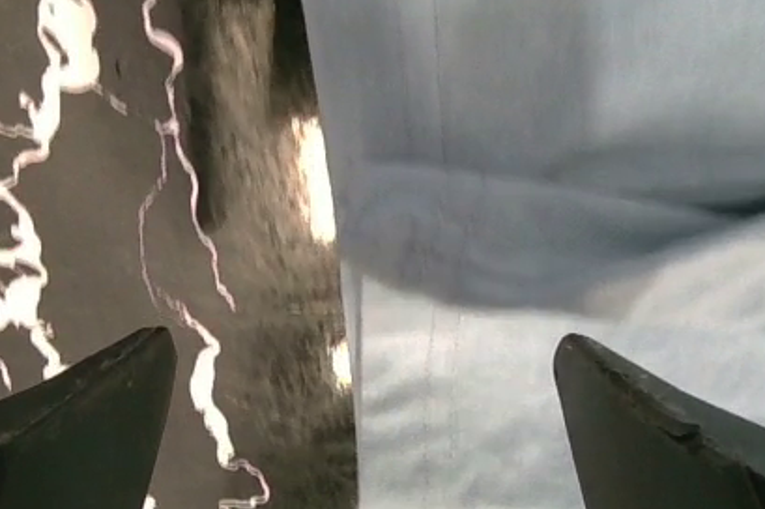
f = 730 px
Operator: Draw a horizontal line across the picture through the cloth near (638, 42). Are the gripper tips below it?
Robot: yep
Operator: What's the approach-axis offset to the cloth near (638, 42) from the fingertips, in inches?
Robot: approx. 1.3 inches
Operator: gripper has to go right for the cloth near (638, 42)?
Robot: yep
